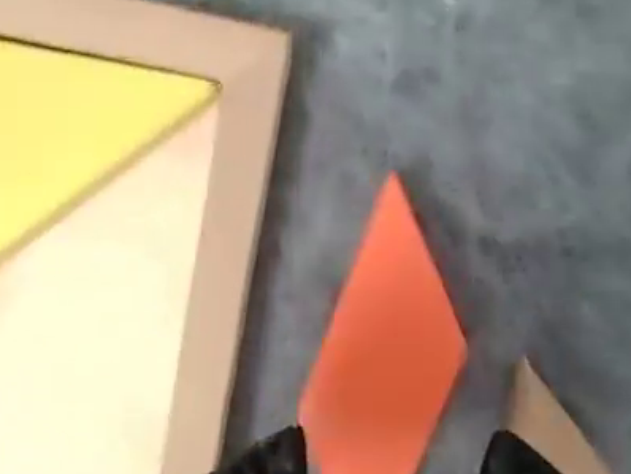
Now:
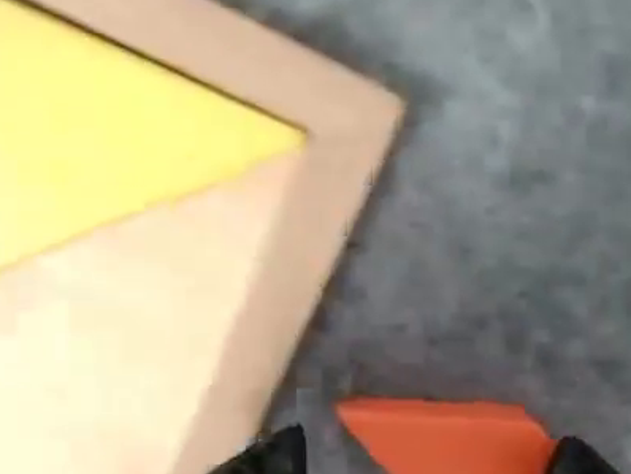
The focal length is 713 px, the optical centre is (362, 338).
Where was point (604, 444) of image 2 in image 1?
[565, 312]
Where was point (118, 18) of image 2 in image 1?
[43, 25]
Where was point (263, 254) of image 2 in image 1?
[208, 199]
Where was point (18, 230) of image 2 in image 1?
[0, 221]
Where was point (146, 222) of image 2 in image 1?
[106, 197]
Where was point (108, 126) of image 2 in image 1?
[53, 113]
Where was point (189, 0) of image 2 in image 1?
out of view
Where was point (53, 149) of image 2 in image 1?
[13, 144]
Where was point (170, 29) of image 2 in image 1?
[85, 23]
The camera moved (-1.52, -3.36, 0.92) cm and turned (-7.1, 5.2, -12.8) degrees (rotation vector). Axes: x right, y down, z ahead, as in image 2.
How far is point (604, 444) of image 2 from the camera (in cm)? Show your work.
Match in image 1: (565, 312)
Lens distortion: small
Without the rotation = (565, 312) rotated by (7.1, -5.2, 12.8) degrees = (509, 263)
Disparity in y = 263 - 444 = -181 px
Pixels from centre = 263 - 338 = -75 px
Depth = (focal length * move down - pixels from centre * move ahead) / disparity = (713 * (-3.36) - (-75) * 0.92) / (-181) = (-2395.68 - (-69)) / (-181) = -2326.68 / (-181) = 12.9 cm
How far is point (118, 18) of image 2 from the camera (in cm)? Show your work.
Match in image 1: (43, 25)
Lens distortion: small
Without the rotation = (43, 25) rotated by (7.1, -5.2, 12.8) degrees = (34, -184)
Disparity in y = -184 - 18 = -202 px
Pixels from centre = -184 - 338 = -522 px
Depth = (focal length * move down - pixels from centre * move ahead) / disparity = (713 * (-3.36) - (-522) * 0.92) / (-202) = (-2395.68 - (-480.24)) / (-202) = -1915.44 / (-202) = 9.5 cm
